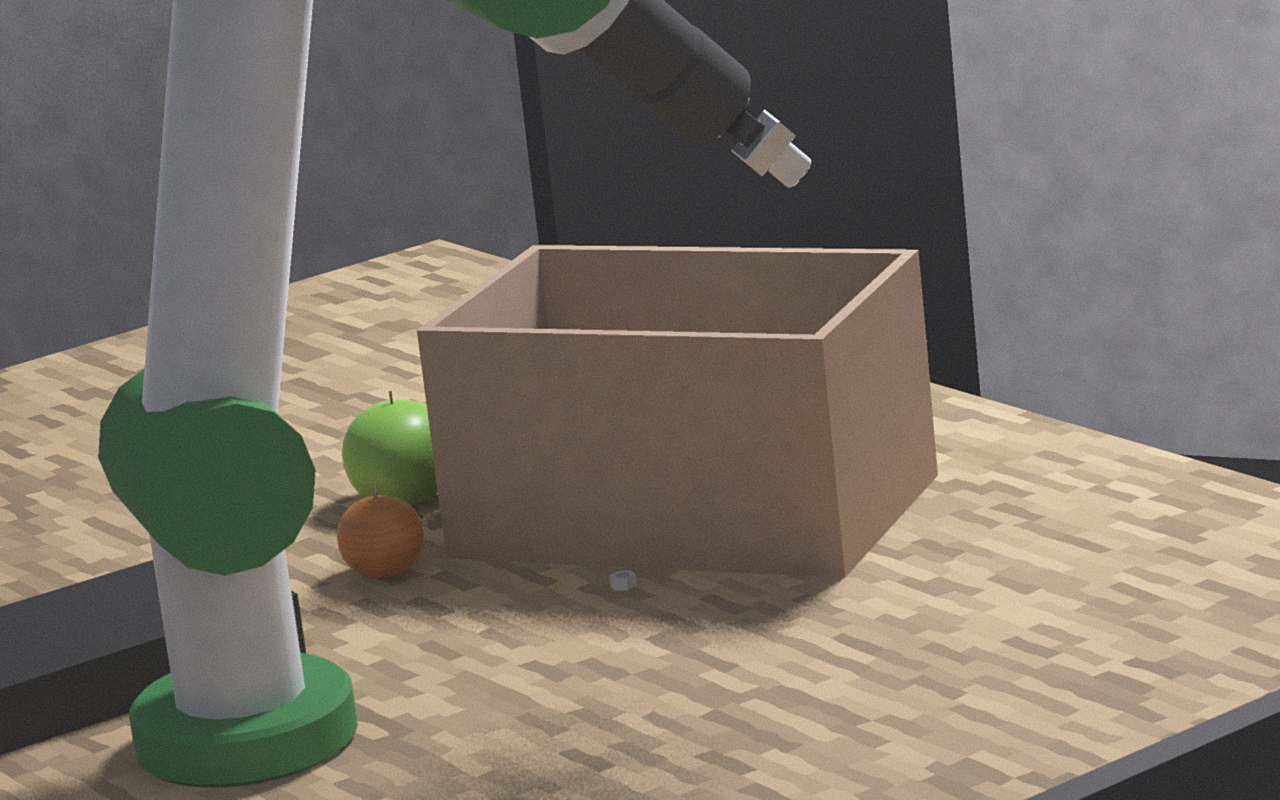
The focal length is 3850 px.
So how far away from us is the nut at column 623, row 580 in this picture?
2.62 m
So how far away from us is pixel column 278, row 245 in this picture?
2.33 m
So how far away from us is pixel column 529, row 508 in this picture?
2.68 m
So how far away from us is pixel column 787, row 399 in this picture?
2.57 m
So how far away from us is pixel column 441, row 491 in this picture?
2.70 m
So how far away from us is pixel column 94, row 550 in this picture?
2.82 m
